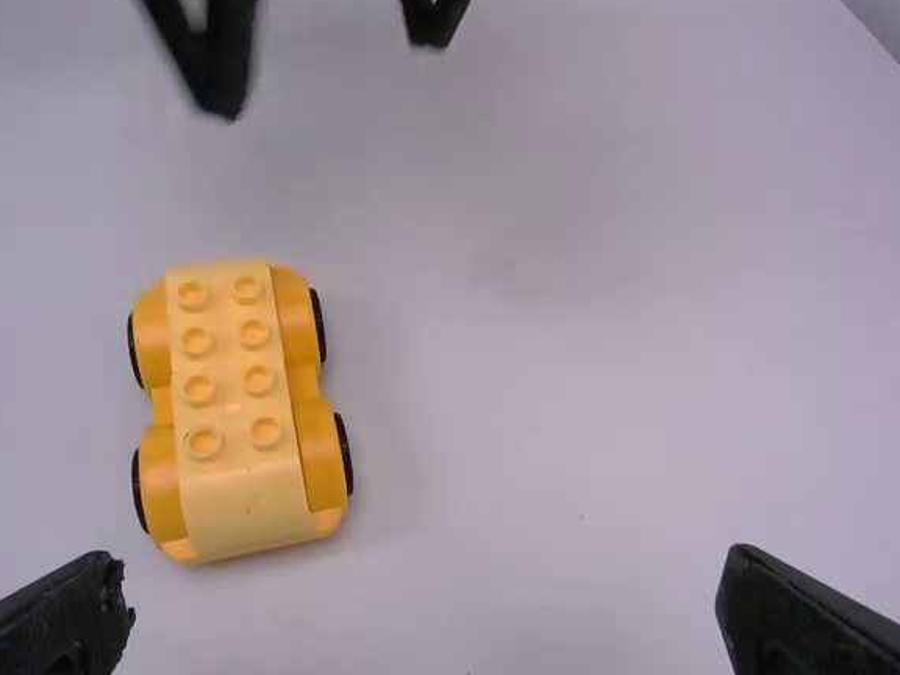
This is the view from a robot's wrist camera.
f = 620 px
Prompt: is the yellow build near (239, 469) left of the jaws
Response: yep

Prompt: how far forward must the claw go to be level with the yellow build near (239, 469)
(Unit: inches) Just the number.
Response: 2.4

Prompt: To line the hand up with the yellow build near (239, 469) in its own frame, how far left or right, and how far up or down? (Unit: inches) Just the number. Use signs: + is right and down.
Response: (-1.9, 0.9)

